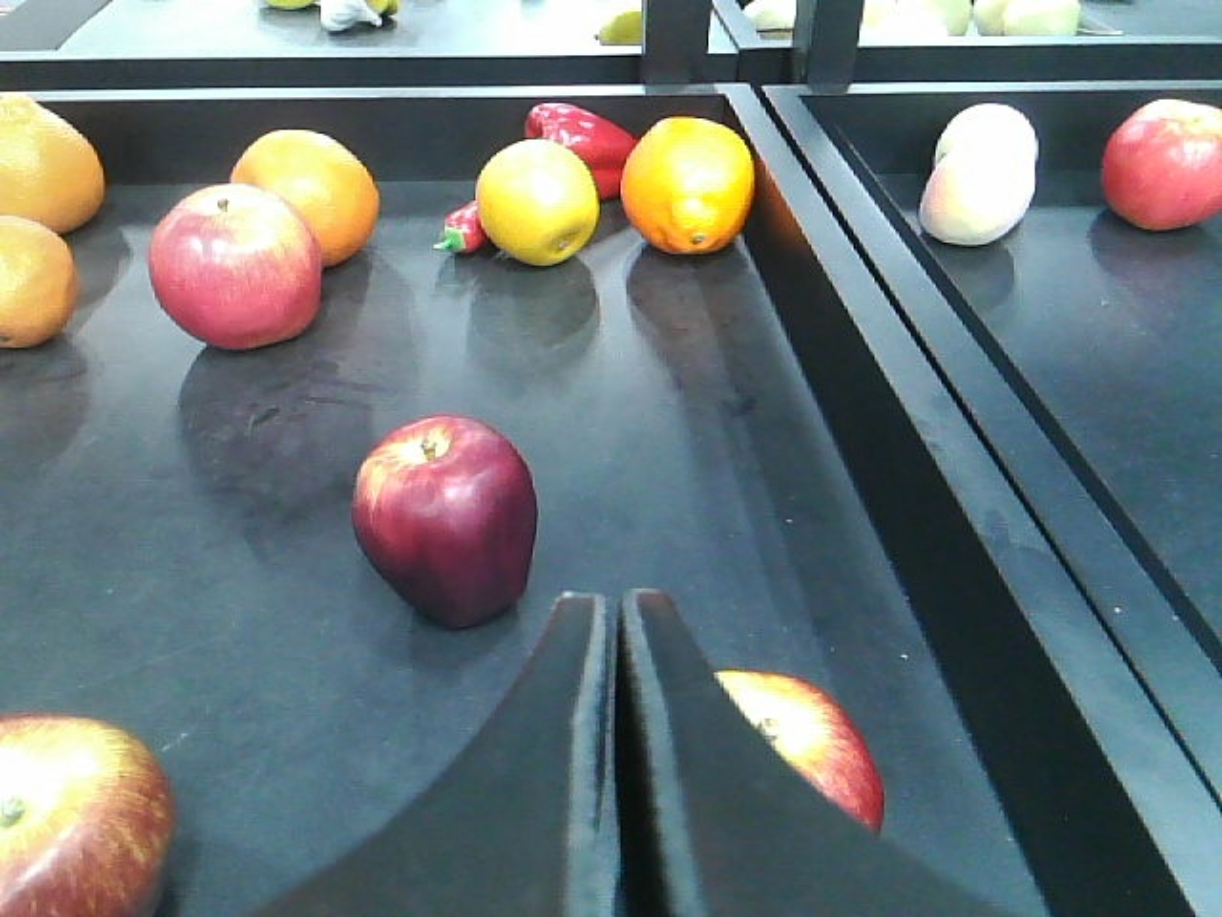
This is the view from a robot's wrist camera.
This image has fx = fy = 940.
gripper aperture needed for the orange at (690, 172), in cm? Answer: The orange at (690, 172): about 9.1 cm.
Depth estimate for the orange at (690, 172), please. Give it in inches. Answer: It's 24.7 in away.
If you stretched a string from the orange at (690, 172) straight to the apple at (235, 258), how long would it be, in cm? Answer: Around 28.9 cm.
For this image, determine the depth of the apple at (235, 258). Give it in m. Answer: The depth is 0.526 m.
